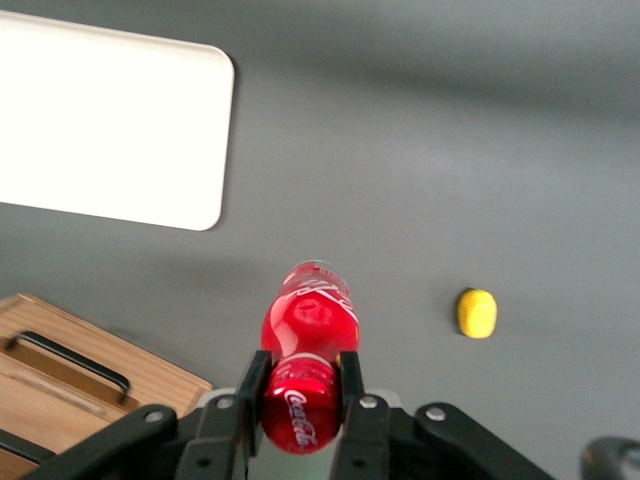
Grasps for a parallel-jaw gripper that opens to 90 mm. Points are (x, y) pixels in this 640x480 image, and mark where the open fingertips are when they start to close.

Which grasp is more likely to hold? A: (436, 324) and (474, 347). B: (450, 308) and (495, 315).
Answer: B

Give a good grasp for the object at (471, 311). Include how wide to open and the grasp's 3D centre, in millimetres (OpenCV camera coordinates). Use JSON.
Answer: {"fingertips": [[457, 331], [493, 290]], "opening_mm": 89, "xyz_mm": [244, 115, 622]}

